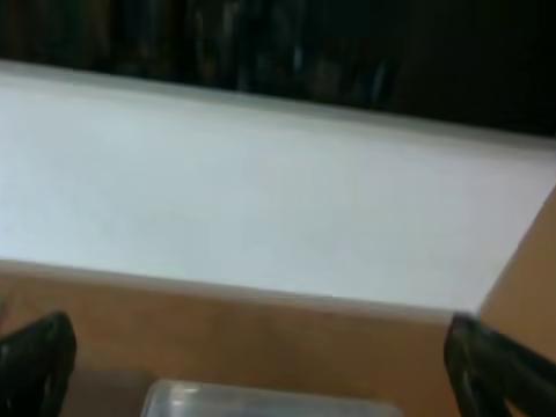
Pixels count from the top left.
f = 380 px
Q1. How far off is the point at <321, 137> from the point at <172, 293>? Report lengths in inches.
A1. 16.8 inches

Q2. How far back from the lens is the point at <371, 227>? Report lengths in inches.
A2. 28.5 inches

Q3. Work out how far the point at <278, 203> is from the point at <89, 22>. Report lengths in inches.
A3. 16.4 inches

